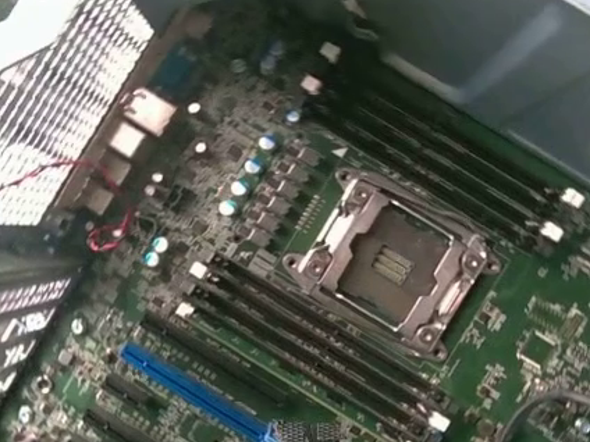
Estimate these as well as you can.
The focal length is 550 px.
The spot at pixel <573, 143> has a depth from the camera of 26.6cm.
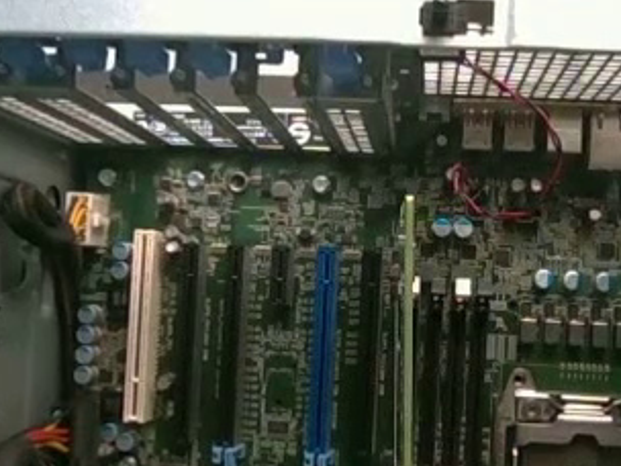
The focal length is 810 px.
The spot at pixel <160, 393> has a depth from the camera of 37.2cm.
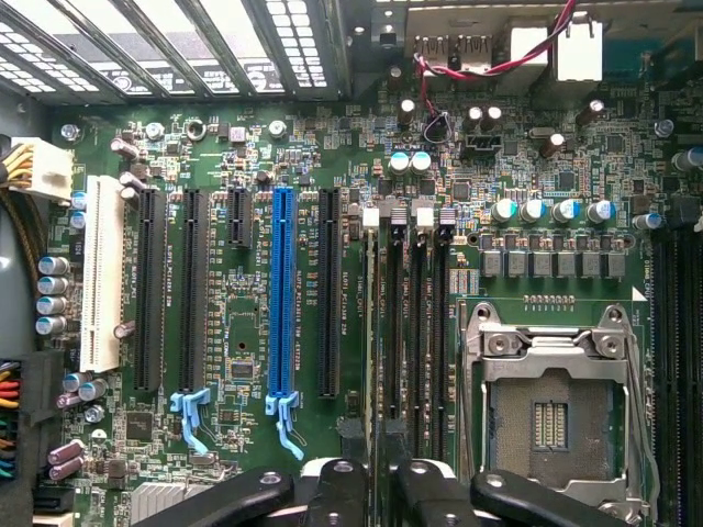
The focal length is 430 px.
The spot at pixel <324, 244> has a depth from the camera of 18.9cm.
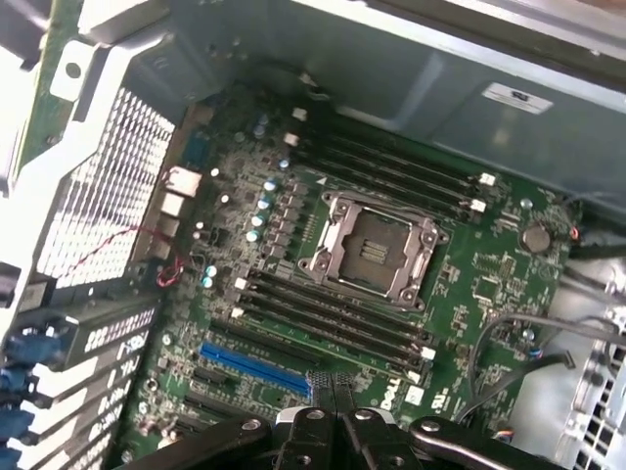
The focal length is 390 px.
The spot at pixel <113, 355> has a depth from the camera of 25.5cm.
